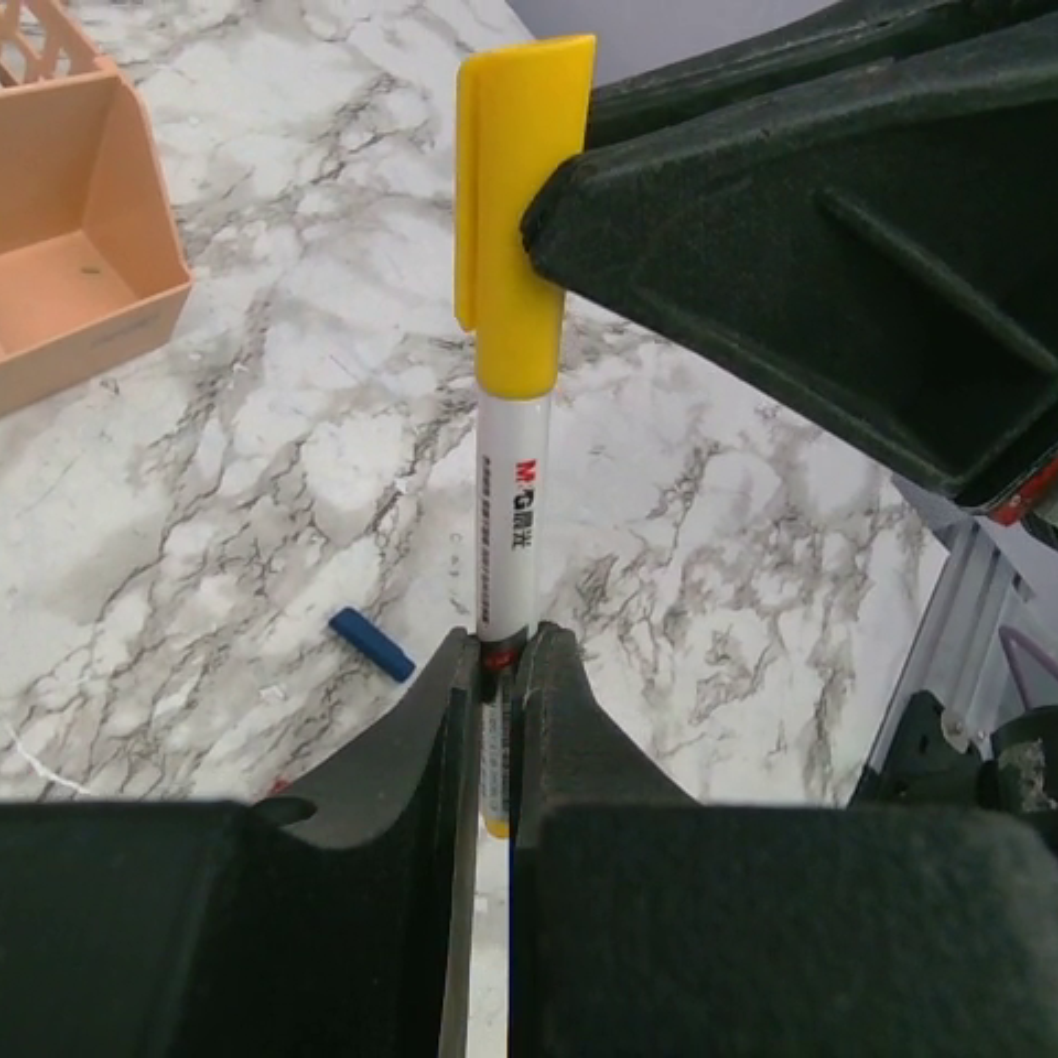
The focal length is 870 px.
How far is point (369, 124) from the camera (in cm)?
50.9
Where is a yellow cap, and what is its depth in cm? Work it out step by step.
Pixel: (523, 98)
Endpoints: (493, 394), (528, 45)
Span in pixels = √((528 - 493)² + (394 - 45)²) = 351 px
Physical span ≈ 3.9 cm
Distance = focal length · physical span / span in pixels = 870 · 3.9 / 351 = 9.7 cm
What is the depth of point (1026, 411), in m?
0.125
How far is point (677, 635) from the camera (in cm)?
48.7
